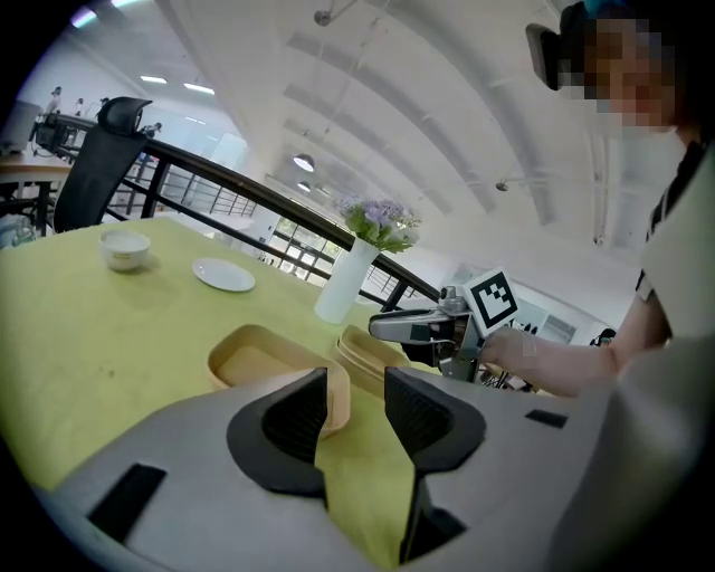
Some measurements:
the white plate at pixel column 222, row 275 depth (from camera) ... 33.2 centimeters
the spot at column 400, row 232 depth from viewpoint ... 38.6 centimeters
the spot at column 415, row 155 depth ... 309.1 centimeters
the spot at column 478, row 285/the spot at column 256, row 152 closer to camera ... The spot at column 478, row 285
distance camera to the spot at column 341, row 426 ... 14.4 centimeters
camera-to-spot at column 397, row 388 distance ... 9.2 centimeters
